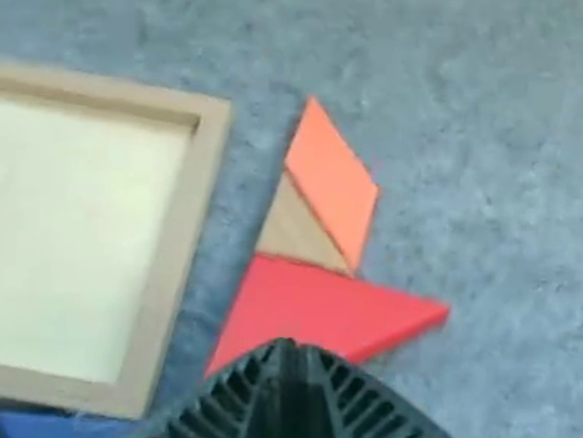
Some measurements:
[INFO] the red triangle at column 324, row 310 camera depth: 8 in.
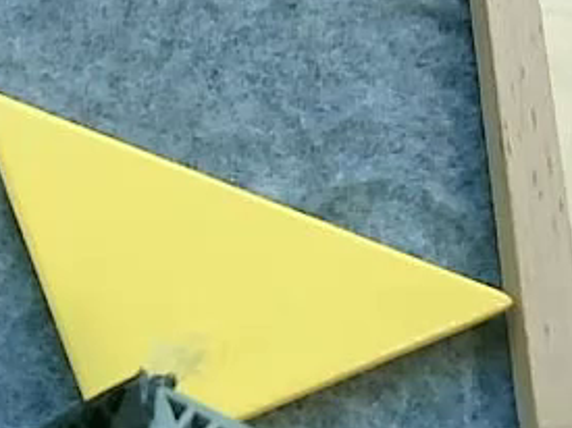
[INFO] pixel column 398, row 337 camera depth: 6 in.
